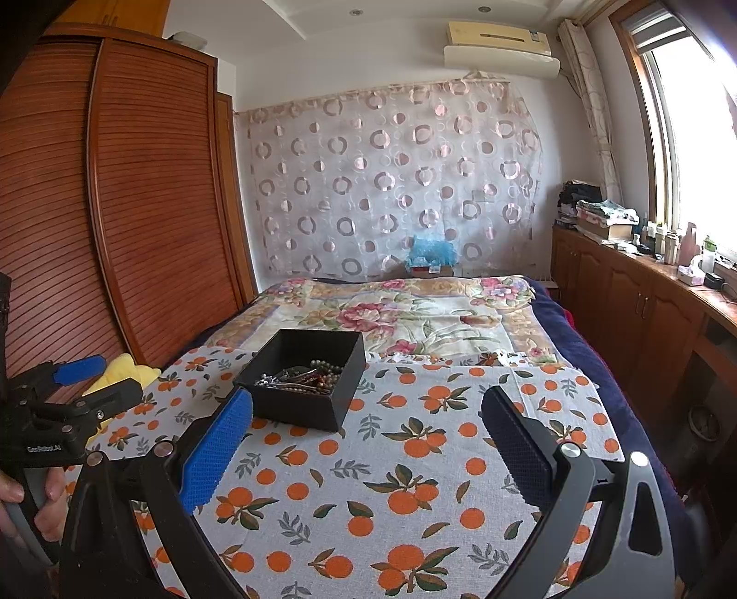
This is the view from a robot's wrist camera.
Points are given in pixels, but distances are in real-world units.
- Any idea how far point (224,506) is from point (524,466)? Roughly is fine. Say it as you would aloud.
- twenty-seven centimetres
- What's the camera-distance offset of point (395,142) beyond point (309,316)? Roughly is fine. Say it as you would aloud.
- forty-nine centimetres
- Identify the one closer to the camera: point (224,506) or point (524,466).
- point (524,466)
- What distance separates point (309,316) from point (395,142)? Roughly is fine. Say it as you would aloud.
- one hundred forty-one centimetres
- what is distance of point (461,199) to the camera
Roughly is fine. Say it as you would aloud.
- one hundred eighty-seven centimetres
- At what distance from the camera does point (422,335) appear? Roughly is fine. Say it as you would aloud.
- one hundred centimetres
- From this vantage point, how far off is point (227,296)? Roughly is fine. Say it as you would aloud.
- one hundred thirty-one centimetres
